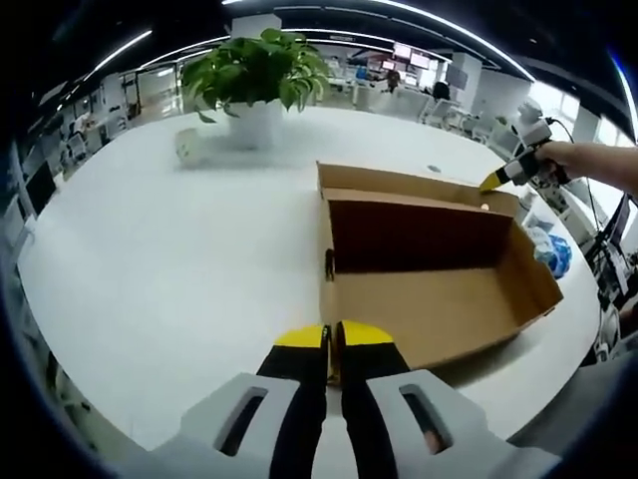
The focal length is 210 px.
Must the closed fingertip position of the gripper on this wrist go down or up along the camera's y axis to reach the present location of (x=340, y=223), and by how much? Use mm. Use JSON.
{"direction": "up", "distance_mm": 59}

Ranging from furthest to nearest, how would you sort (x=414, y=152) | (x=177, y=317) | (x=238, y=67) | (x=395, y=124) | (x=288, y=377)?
(x=395, y=124) > (x=414, y=152) > (x=238, y=67) > (x=177, y=317) > (x=288, y=377)

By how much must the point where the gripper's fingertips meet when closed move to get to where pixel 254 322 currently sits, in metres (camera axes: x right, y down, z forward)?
(-0.072, 0.043, 0.068)

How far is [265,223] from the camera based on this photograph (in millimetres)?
295

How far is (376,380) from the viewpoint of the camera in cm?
5.7

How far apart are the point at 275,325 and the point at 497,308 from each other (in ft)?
0.959

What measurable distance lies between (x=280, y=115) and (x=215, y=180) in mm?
239

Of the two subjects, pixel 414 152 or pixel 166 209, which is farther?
pixel 414 152

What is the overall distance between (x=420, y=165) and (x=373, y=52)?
6.326m

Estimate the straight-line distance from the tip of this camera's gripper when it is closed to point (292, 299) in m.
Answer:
0.101

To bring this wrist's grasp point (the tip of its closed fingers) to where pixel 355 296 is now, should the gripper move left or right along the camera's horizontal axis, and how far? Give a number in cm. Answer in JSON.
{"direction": "right", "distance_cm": 3.2}

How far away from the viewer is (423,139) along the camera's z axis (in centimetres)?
70.5

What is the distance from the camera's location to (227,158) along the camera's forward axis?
438 mm

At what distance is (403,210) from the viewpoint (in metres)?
0.202

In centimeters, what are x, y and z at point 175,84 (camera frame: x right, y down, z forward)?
(-412.2, -398.4, 350.3)

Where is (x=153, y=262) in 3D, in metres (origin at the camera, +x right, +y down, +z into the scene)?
(-0.247, 0.044, 0.219)

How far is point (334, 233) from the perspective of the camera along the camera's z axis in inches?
8.53

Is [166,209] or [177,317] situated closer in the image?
[177,317]

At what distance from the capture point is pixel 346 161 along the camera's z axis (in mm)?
463

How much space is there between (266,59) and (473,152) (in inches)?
35.22

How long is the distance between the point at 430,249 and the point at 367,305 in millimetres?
107

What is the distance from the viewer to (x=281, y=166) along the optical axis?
0.421 meters

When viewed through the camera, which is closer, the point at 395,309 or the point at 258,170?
the point at 395,309

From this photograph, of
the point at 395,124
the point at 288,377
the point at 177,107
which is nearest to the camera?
the point at 288,377

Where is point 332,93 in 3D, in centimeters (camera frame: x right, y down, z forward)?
(11.8, -365.2, 473.4)

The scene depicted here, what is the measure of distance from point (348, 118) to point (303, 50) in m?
0.434

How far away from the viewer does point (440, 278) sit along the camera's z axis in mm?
245
